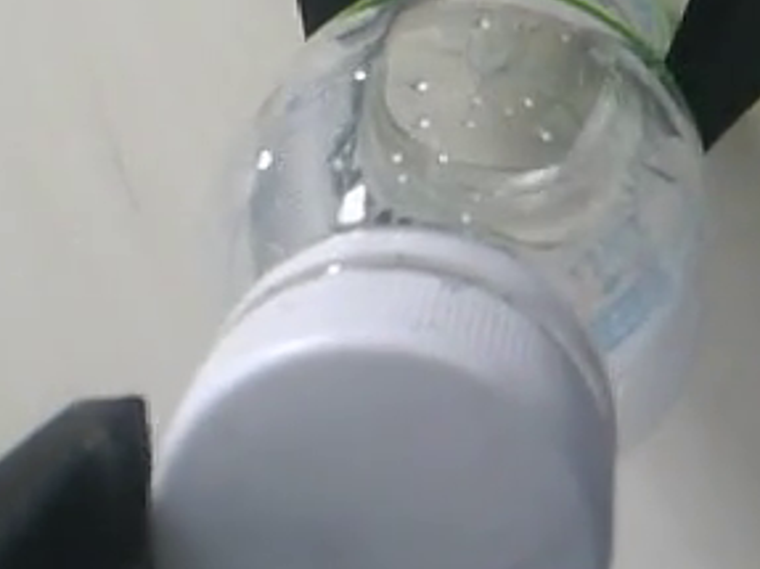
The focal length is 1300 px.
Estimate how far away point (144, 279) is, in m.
0.424
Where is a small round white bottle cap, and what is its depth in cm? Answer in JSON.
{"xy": [387, 461], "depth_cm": 10.3}
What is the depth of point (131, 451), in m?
0.111
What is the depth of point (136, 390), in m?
0.431
